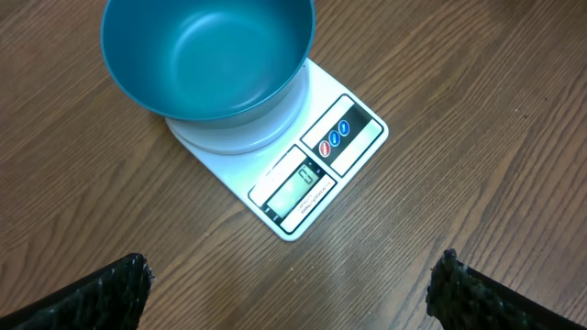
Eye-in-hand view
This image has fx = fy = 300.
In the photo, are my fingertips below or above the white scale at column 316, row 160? below
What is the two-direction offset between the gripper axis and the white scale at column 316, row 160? 21 millimeters to the right and 49 millimeters down
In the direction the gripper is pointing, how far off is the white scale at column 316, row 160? about 187 millimeters
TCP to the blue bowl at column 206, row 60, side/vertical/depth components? 85 millimeters to the left, 38 millimeters up and 232 millimeters forward
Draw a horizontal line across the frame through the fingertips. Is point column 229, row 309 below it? yes
